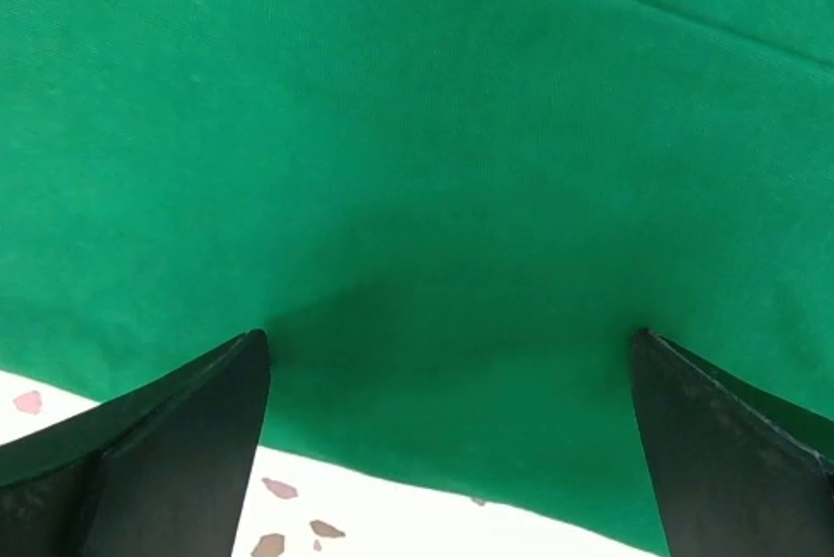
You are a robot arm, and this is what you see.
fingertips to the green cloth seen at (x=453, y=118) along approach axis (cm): 2.5
